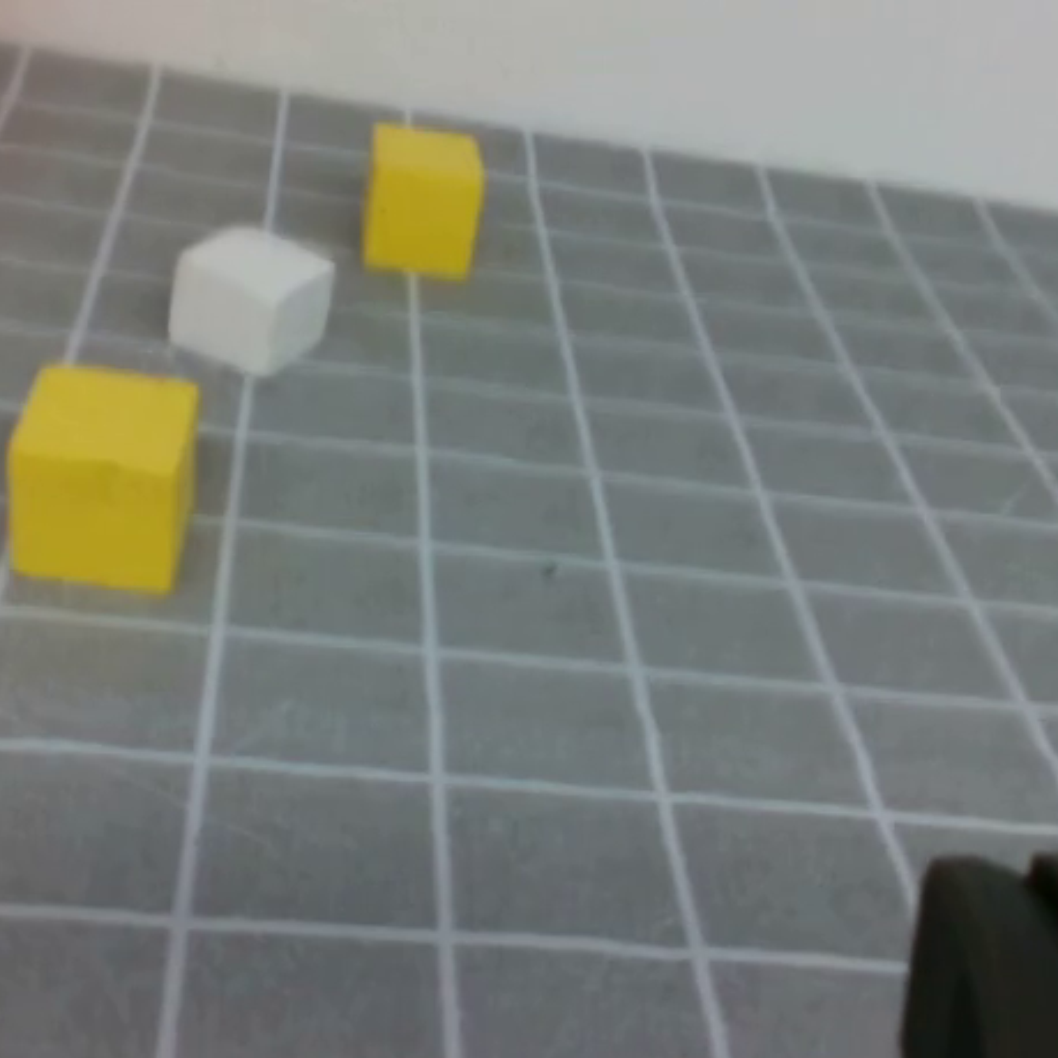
- Does the yellow cube at (104, 436) have a width larger than 20 millimeters? (yes/no)
- yes
- From where this photo was taken, how far away is the yellow cube at (104, 436)? A rough figure will do.
- 307 millimeters
